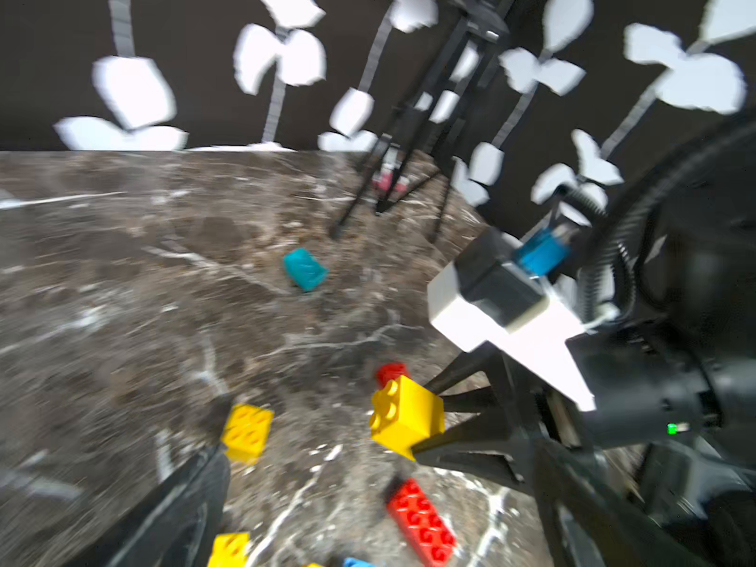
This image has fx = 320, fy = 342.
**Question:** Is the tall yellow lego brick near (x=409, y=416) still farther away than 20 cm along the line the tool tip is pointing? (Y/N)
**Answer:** N

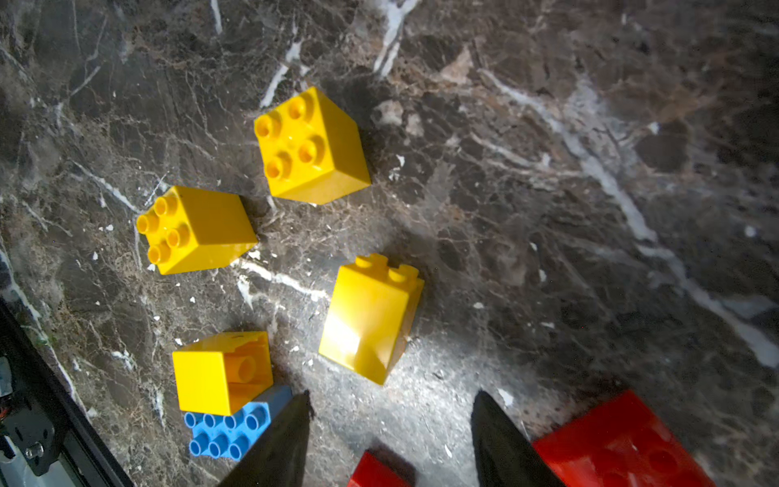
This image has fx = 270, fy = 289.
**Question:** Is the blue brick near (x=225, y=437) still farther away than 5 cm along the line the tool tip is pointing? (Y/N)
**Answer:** N

